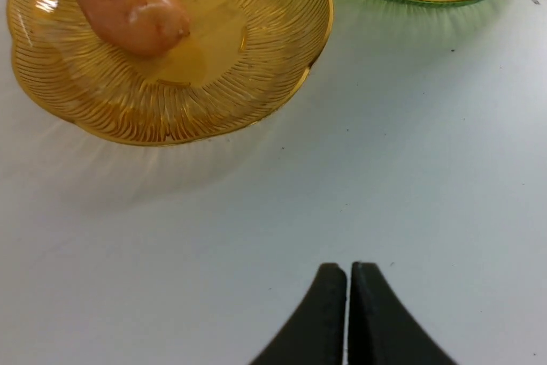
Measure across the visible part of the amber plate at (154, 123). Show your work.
Physical size ~ 21.8 cm
Edges: (12, 62), (313, 62)
Size in pixels = 313 - 12 = 301 px
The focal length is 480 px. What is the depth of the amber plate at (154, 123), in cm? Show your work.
Depth = focal length * physical size / size in pixels = 480 * 21.8 / 301 = 34.8 cm
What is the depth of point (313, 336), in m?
0.08
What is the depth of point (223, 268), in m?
0.35
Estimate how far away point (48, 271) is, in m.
0.34
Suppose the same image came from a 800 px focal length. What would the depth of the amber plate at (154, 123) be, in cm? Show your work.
Depth = focal length * physical size / size in pixels = 800 * 21.8 / 301 = 57.9 cm
